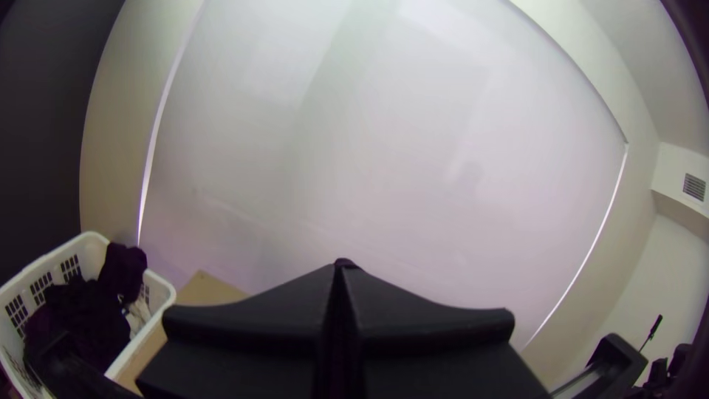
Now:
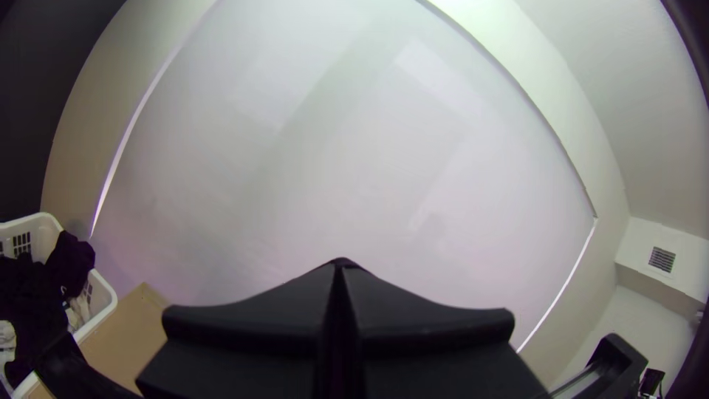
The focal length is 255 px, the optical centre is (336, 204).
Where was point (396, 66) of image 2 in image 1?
[401, 15]
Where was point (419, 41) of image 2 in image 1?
out of view
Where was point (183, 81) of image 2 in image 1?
[198, 74]
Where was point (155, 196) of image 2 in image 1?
[195, 187]
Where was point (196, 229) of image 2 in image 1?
[241, 208]
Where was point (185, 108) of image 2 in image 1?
[206, 99]
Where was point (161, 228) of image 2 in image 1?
[207, 216]
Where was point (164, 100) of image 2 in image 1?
[183, 96]
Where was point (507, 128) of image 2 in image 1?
[523, 58]
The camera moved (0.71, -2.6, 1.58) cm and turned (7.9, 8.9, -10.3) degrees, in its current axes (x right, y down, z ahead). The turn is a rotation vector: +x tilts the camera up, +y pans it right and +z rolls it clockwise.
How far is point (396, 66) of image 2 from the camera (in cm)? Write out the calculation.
In image 1: (401, 15)
Lens distortion: too large to triangulate
Depth ≈ 67.2 cm
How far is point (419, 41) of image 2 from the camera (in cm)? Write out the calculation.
In image 1: out of view, so can't triangulate
Depth ≈ 66.3 cm
